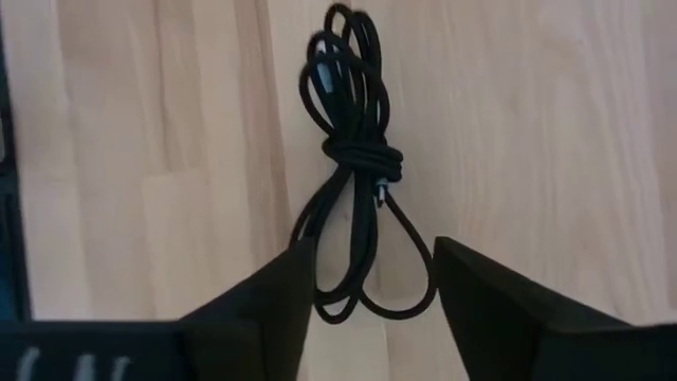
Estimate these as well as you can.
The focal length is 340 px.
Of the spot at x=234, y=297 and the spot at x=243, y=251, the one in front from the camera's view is the spot at x=234, y=297.
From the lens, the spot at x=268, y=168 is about 8 inches away.
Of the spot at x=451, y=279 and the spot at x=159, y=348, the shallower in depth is the spot at x=159, y=348.
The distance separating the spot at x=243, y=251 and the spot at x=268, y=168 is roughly 2 inches.
